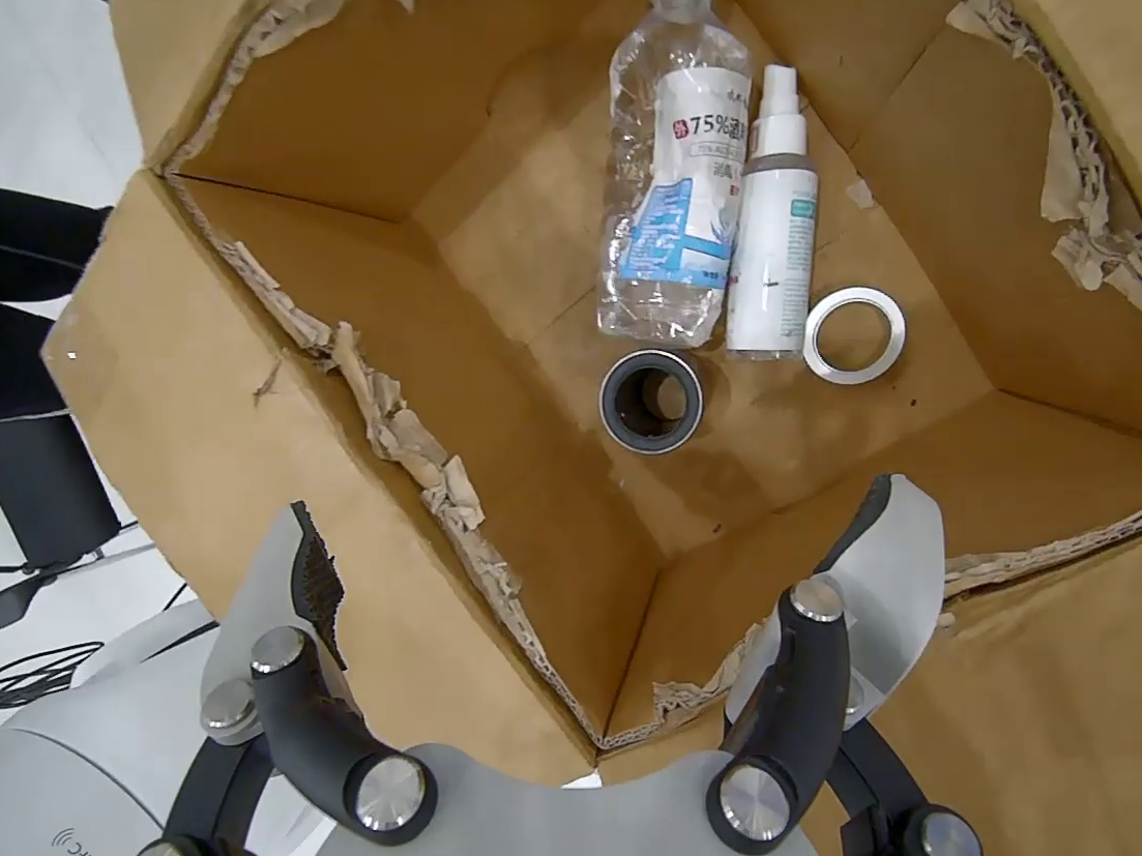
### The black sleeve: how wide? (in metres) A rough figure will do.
About 0.05 m, judging by the image.

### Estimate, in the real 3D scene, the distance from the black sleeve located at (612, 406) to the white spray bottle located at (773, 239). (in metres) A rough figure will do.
Straight line: 0.11 m.

